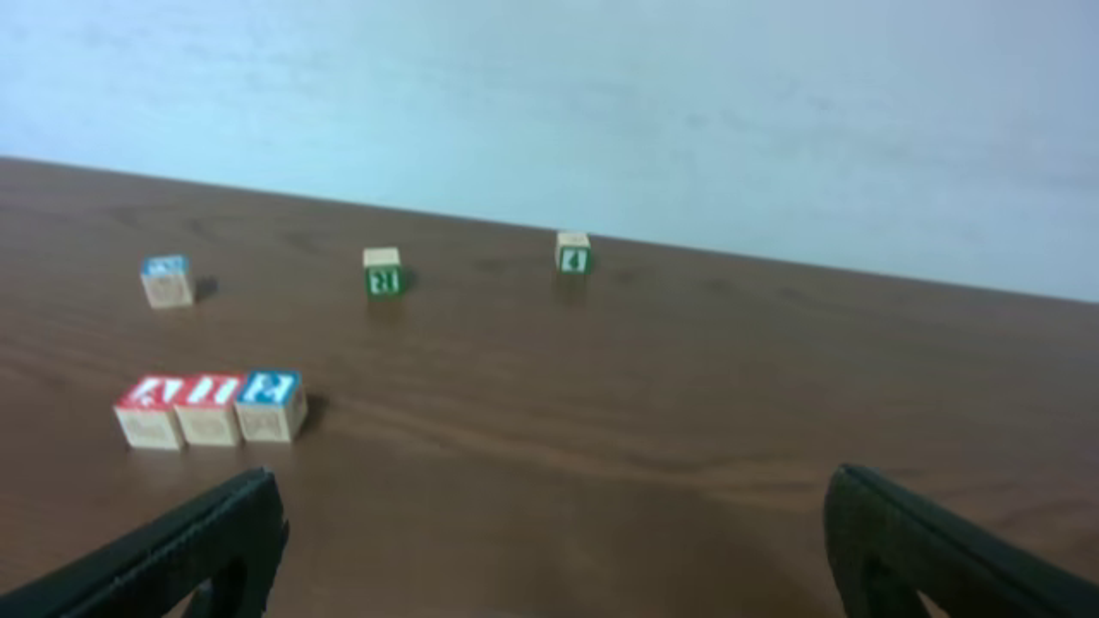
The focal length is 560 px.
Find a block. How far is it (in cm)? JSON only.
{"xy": [272, 411], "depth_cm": 31.8}
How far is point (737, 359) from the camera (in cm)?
45.0
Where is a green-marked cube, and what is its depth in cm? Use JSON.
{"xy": [383, 272], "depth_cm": 46.8}
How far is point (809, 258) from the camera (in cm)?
61.4
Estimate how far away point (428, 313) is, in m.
0.466
